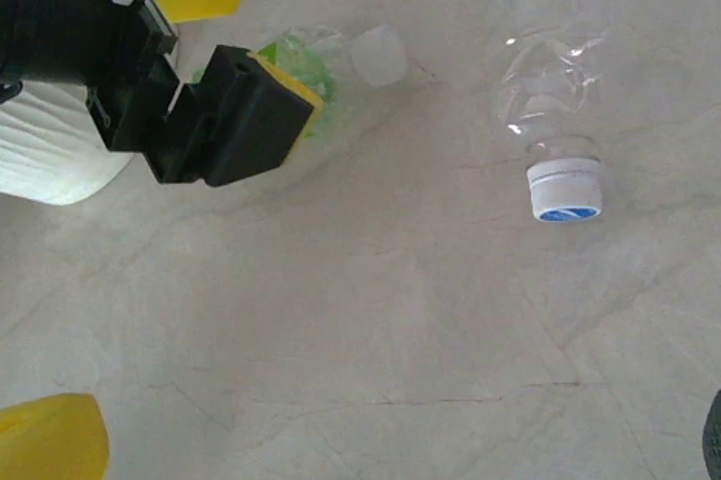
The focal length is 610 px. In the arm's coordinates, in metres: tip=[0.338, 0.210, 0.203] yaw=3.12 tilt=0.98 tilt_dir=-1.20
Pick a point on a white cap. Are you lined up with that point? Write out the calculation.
White cap: pixel (565, 184)
Going straight down, the gripper lands at: (641, 443)
Gap right in the picture ≈ -0.008 m
Gap up in the picture ≈ 0.103 m
Picture right, in the arm's axes = (cos(yaw), sin(yaw)) = (cos(3.12), sin(3.12)) = (-1.000, 0.022)
Picture up, in the arm's axes = (-sin(yaw), cos(yaw)) = (-0.022, -1.000)
Move = gap right × picture right + gap up × picture up = -0.008 × (-1.000, 0.022) + 0.103 × (-0.022, -1.000) = (0.006, -0.103) m
Goal = tip + move = (0.338, 0.210) + (0.006, -0.103) = (0.344, 0.107) m
Distance to move = √(0.006² + (-0.103)²) = 0.103 m
Lined up (within 0.02 m)? 0.103 ≥ 0.02, so no
